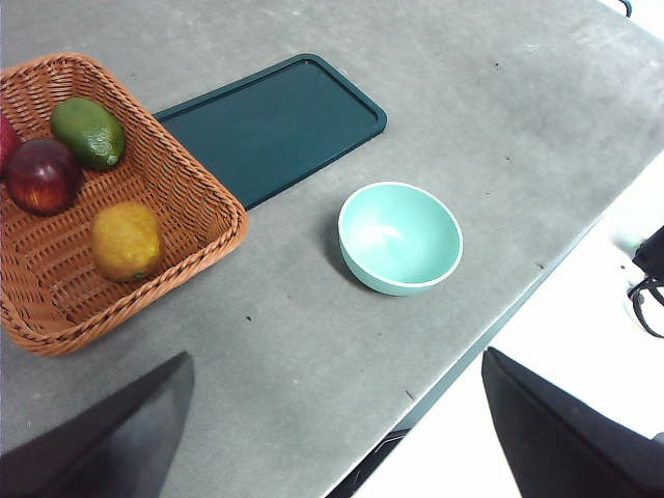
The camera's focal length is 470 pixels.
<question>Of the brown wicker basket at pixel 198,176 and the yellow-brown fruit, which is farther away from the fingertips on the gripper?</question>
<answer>the yellow-brown fruit</answer>
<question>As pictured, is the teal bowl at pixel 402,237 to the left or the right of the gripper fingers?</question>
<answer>right</answer>
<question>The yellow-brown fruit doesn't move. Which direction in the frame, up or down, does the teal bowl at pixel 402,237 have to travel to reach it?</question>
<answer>up</answer>
